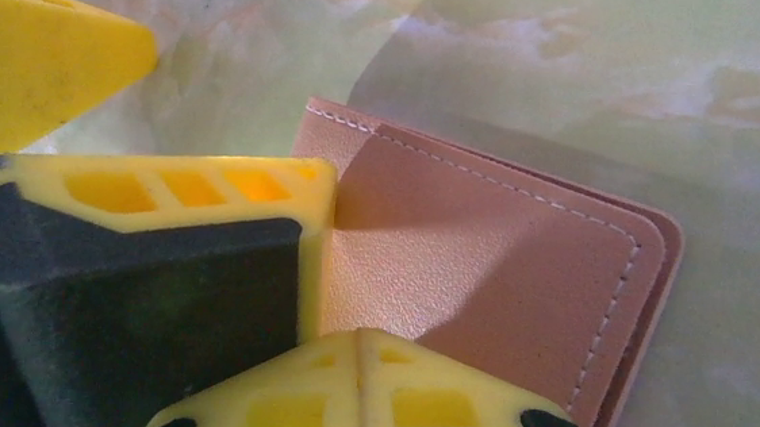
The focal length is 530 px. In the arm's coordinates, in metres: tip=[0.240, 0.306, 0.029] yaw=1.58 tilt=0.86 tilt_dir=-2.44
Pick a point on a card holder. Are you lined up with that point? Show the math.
Card holder: pixel (528, 274)
Going straight down, the gripper lands at: (357, 356)
Gap right in the picture ≈ 0.026 m
Gap up in the picture ≈ 0.014 m
Picture right, in the arm's axes = (cos(yaw), sin(yaw)) = (cos(1.58), sin(1.58)) = (-0.009, 1.000)
Picture up, in the arm's axes = (-sin(yaw), cos(yaw)) = (-1.000, -0.009)
Move = gap right × picture right + gap up × picture up = 0.026 × (-0.009, 1.000) + 0.014 × (-1.000, -0.009) = (-0.014, 0.026) m
Target = tip + move = (0.240, 0.306) + (-0.014, 0.026) = (0.226, 0.332) m
Distance to move = √((-0.014)² + 0.026²) = 0.030 m
Lined up (within 0.02 m)? 0.030 ≥ 0.02, so no
